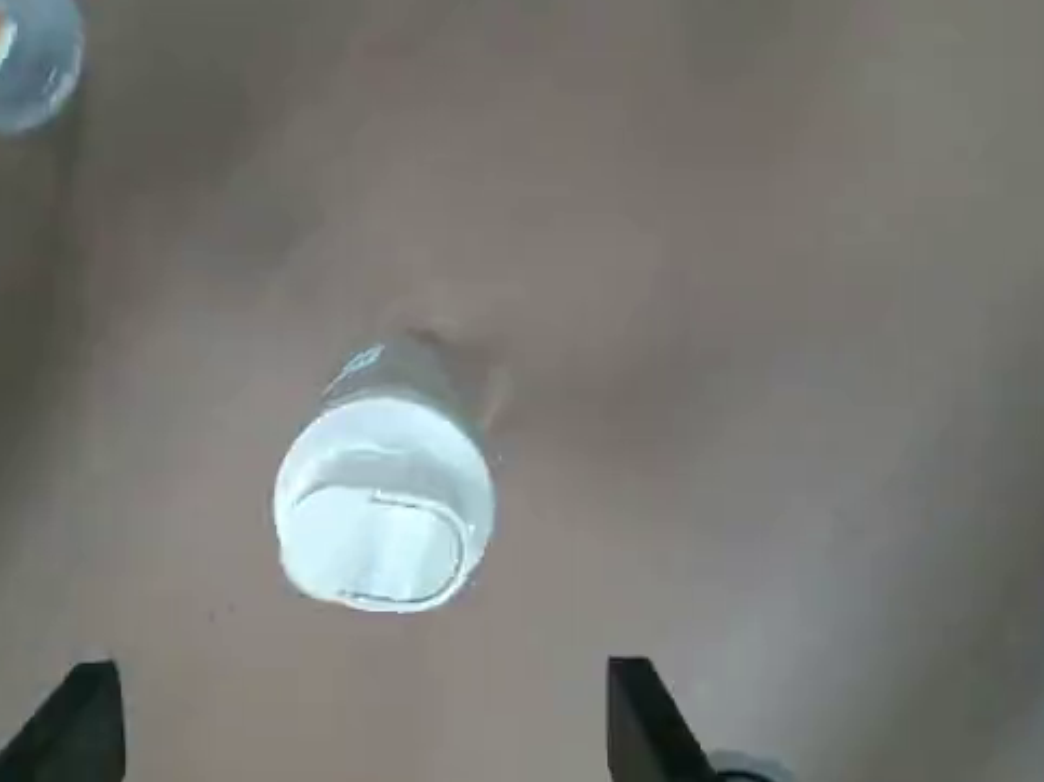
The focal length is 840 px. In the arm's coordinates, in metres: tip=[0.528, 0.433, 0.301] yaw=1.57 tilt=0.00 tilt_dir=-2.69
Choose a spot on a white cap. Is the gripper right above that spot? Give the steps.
White cap: at (383, 487)
Spot straight below the gripper: (382, 587)
Error right in the image ≈ 0.000 m
Error up in the image ≈ 0.023 m
Image right, in the arm's axes = (cos(yaw), sin(yaw)) = (cos(1.57), sin(1.57)) = (0.001, 1.000)
Image up, in the arm's axes = (-sin(yaw), cos(yaw)) = (-1.000, 0.001)
Move = error right × image right + error up × image up = 0.000 × (0.001, 1.000) + 0.023 × (-1.000, 0.001) = (-0.023, 0.000) m
Goal = tip + move = (0.528, 0.433) + (-0.023, 0.000) = (0.505, 0.433) m
Length of the move = √((-0.023)² + 0.000²) = 0.023 m
Lined up (within 0.02 m)? 0.023 ≥ 0.02, so no
